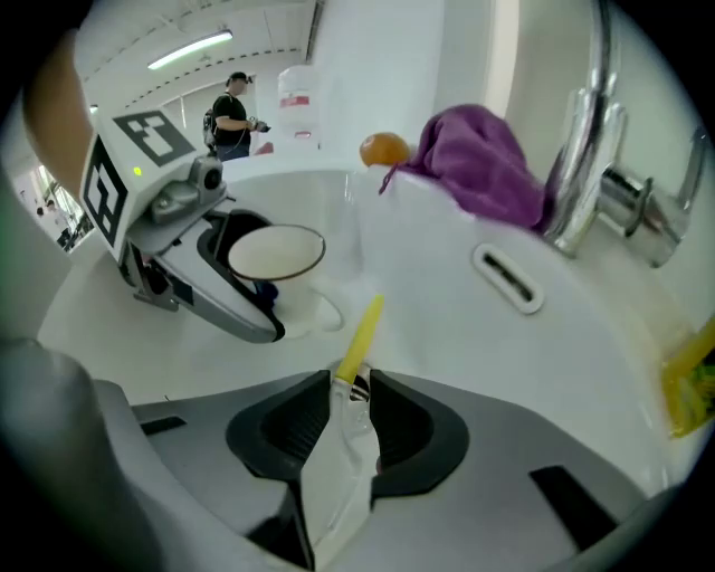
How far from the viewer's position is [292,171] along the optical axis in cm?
24.6

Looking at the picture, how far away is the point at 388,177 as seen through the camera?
6.65 inches

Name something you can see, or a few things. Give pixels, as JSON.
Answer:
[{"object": "brush", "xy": [360, 332]}]

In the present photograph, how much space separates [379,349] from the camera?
178 millimetres

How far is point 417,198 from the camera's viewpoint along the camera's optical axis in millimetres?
138

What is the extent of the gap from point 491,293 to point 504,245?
0.029 metres

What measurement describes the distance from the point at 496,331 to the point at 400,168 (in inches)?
7.27

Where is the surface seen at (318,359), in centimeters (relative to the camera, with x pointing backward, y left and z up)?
(-17.1, 4.1, -8.0)

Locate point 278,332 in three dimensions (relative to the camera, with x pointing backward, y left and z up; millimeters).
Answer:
(-104, 52, -31)

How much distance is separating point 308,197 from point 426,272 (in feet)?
0.788

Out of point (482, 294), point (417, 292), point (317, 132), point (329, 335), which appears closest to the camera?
point (482, 294)

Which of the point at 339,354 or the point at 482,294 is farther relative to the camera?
the point at 339,354

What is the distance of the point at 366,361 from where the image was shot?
16.8 cm

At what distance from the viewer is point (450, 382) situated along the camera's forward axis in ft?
0.366

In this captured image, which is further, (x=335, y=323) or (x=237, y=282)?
(x=335, y=323)

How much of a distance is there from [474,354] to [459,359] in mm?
14

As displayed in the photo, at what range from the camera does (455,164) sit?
0.095 metres

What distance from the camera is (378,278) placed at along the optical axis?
212 mm
